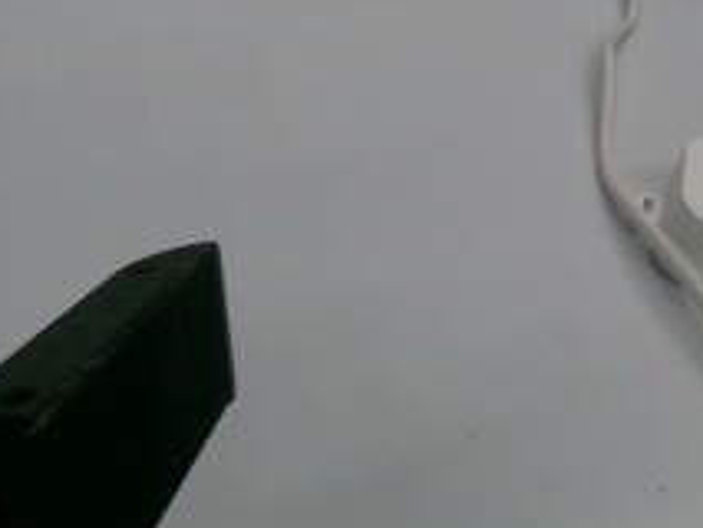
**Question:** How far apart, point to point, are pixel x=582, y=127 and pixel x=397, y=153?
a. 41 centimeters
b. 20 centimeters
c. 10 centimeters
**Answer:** c

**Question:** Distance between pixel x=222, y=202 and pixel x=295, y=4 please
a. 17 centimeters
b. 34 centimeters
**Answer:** a

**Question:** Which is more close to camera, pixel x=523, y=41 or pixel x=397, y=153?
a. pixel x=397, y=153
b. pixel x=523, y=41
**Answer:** a

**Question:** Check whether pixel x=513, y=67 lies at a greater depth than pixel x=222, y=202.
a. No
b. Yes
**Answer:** b

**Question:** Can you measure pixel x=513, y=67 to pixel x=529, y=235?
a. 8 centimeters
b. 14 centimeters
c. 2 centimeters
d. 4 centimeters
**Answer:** b

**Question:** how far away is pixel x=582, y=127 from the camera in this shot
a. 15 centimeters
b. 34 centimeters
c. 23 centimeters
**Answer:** b

